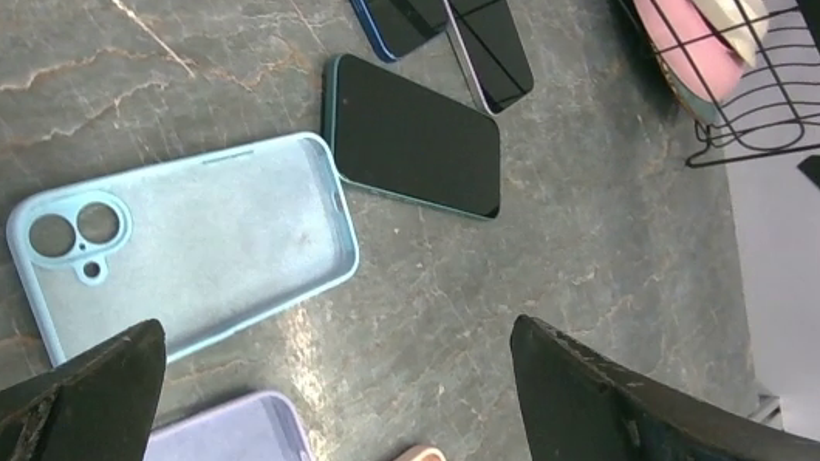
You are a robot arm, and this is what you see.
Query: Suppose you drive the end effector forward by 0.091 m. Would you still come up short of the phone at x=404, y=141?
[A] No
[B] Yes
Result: B
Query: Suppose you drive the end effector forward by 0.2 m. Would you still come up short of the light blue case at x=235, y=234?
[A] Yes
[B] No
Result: B
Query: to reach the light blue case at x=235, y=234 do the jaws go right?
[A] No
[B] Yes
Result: A
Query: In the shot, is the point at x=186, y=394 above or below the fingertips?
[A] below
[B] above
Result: A
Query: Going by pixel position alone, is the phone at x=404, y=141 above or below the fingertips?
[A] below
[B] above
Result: B
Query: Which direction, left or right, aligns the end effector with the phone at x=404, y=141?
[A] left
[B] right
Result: B
